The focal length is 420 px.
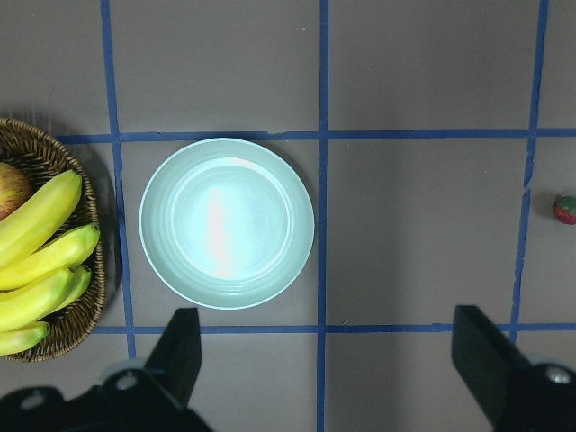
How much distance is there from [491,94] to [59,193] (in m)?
0.479

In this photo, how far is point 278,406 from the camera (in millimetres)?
546

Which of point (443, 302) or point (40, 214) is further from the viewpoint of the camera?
point (443, 302)

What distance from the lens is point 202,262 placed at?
0.503 meters

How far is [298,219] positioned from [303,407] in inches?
9.92

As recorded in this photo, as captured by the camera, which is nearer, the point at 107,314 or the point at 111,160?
the point at 111,160

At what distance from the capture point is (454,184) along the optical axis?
493 mm

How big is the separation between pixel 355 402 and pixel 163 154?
15.51 inches

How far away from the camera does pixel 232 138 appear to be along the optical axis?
0.482m

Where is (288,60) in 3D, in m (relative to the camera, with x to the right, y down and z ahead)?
(-0.008, -0.171, 0.469)

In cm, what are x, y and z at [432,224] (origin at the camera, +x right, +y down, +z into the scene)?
(16.3, 1.2, 50.1)

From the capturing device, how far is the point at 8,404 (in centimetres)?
9.1

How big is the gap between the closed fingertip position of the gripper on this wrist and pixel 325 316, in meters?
0.375

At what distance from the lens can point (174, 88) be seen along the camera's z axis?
0.475 meters

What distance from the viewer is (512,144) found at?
0.484 meters

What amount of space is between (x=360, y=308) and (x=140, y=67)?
1.253ft

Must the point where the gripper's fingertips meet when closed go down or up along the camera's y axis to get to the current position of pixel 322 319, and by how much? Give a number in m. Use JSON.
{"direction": "down", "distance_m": 0.093}

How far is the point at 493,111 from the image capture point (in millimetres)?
478

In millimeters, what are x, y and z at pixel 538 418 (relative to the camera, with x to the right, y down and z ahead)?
(46, 38, 78)

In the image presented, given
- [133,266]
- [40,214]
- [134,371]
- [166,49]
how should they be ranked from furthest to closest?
[133,266], [166,49], [40,214], [134,371]

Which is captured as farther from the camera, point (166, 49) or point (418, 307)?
point (418, 307)

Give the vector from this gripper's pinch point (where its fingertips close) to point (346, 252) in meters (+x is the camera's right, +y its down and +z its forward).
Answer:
(0.050, 0.008, 0.349)

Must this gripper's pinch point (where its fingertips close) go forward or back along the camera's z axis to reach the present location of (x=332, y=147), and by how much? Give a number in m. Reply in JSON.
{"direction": "forward", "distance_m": 0.326}

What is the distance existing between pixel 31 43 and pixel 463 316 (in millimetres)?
530

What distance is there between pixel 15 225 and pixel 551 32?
0.604 m

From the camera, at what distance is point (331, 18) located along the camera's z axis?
461 mm

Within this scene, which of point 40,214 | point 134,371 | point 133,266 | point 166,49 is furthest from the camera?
point 133,266
